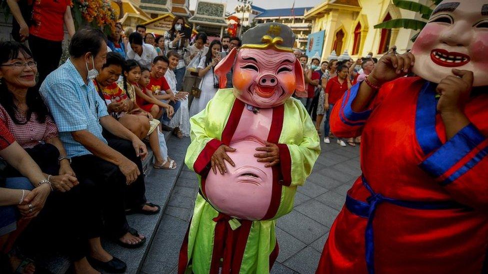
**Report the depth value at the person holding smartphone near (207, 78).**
171.7 in

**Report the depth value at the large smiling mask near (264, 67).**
58.7 in

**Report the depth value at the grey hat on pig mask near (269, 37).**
58.0 in

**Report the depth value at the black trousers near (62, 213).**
64.7 in

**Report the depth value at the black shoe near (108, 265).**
70.8 in

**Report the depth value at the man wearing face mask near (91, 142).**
73.0 in

